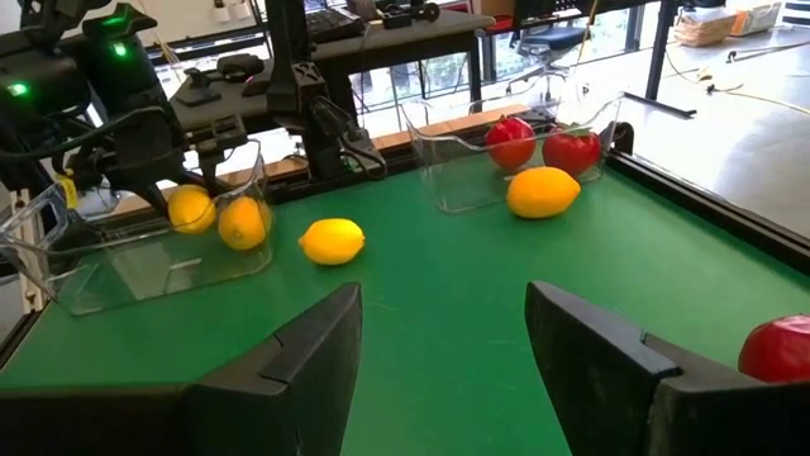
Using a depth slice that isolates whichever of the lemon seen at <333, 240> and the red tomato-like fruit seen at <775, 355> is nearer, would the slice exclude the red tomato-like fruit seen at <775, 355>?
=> No.
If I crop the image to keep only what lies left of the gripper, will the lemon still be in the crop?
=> Yes.
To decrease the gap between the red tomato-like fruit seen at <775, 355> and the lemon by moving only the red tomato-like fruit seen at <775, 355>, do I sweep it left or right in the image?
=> Left.
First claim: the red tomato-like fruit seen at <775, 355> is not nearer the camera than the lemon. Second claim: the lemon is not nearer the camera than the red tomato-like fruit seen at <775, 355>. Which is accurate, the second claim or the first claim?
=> The second claim.
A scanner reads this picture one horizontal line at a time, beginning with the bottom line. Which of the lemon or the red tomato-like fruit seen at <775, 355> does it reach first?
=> The red tomato-like fruit.
